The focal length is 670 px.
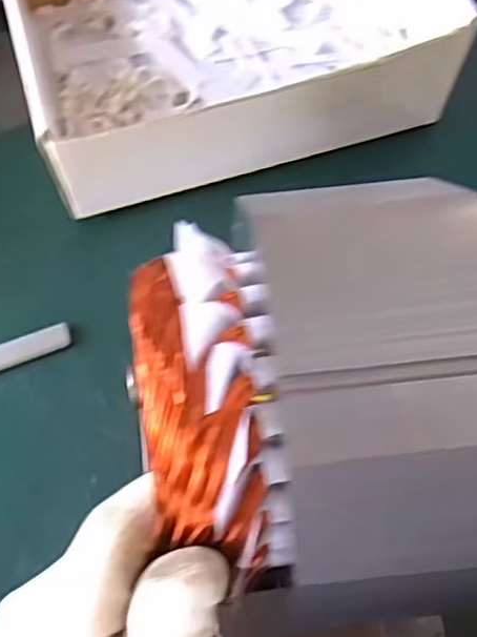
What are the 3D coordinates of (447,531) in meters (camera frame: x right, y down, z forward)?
(0.060, 0.062, 0.197)

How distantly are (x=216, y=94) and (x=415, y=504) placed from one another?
0.291 meters

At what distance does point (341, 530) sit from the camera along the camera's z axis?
0.203 meters

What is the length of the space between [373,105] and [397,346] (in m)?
0.254

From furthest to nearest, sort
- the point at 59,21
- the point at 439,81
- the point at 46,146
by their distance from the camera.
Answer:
the point at 59,21 → the point at 439,81 → the point at 46,146

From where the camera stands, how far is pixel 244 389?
0.194 metres

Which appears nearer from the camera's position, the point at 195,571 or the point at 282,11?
the point at 195,571

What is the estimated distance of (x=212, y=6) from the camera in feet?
1.406

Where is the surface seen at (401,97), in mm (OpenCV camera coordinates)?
(94, -128, 400)

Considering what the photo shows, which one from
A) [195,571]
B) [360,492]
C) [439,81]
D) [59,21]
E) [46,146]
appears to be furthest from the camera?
[59,21]

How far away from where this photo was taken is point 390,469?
0.656 ft

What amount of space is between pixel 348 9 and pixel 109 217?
0.201 metres

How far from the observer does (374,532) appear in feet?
0.664

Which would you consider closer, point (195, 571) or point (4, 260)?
point (195, 571)

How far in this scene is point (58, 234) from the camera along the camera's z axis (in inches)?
16.78

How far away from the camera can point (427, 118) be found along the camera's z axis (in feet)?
1.402

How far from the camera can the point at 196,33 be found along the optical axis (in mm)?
421

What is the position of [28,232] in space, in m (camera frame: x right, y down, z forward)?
(-0.135, -0.055, 0.425)

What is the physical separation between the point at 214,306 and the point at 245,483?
0.053 m

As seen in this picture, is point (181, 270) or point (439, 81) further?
point (439, 81)

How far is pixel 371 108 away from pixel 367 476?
0.867 ft

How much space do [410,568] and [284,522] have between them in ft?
0.128

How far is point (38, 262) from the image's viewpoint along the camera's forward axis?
0.420 metres
